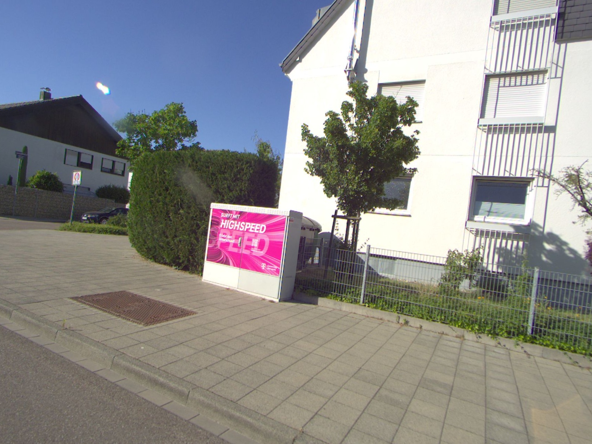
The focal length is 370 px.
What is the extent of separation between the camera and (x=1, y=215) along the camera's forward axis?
21732mm

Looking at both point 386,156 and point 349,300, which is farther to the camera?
point 386,156

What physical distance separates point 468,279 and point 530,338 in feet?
3.79

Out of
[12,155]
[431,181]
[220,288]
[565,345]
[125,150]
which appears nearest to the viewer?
[565,345]

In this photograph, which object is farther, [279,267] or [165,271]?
[165,271]

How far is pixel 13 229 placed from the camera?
15.2 meters

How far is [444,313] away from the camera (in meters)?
6.18

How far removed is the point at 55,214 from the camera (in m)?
24.3

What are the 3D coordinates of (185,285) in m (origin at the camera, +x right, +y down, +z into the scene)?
(-2.20, 1.21, 7.14)

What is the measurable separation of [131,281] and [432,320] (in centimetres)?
554

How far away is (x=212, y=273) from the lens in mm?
7559

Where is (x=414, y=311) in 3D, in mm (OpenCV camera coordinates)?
(2039, 1486, 6354)

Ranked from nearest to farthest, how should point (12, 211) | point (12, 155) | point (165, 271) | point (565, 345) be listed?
point (565, 345) → point (165, 271) → point (12, 211) → point (12, 155)

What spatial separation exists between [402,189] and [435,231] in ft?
9.55

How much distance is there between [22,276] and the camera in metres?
6.25

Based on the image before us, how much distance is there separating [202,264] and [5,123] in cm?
2668

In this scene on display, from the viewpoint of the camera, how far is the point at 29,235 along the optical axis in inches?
515

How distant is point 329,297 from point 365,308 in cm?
74

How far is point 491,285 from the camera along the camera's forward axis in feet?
33.3

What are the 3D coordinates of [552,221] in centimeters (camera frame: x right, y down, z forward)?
(663, -2, 984)

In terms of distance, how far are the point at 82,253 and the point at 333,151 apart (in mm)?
7140

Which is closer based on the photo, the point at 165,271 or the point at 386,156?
the point at 386,156

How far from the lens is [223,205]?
7546mm
